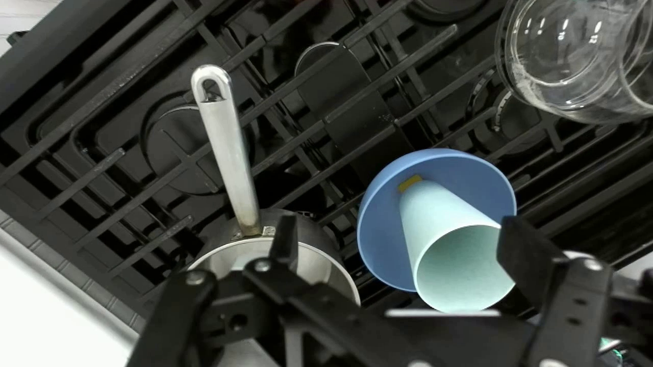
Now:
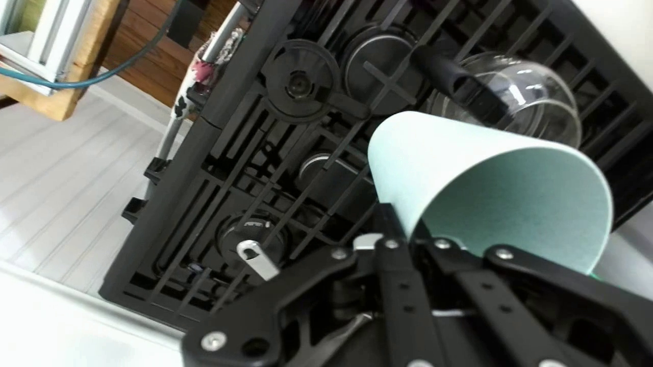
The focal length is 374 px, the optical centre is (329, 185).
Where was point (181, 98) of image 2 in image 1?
out of view
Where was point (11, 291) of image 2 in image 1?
out of view
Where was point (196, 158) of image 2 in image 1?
out of view
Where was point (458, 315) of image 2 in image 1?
on the gripper
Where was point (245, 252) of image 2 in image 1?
[203, 85]
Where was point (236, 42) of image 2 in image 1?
out of view
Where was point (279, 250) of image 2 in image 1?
hidden
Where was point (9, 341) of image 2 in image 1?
out of view
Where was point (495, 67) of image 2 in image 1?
out of view
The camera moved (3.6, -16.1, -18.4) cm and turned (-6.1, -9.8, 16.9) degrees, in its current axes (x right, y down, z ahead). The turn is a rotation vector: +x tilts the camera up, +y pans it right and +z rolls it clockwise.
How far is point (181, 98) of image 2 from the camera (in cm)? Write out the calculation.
Match in image 1: out of view, so can't triangulate
Depth ~ 63.9 cm
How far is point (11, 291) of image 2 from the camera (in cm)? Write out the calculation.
Match in image 1: out of view, so can't triangulate
Depth ~ 64.1 cm
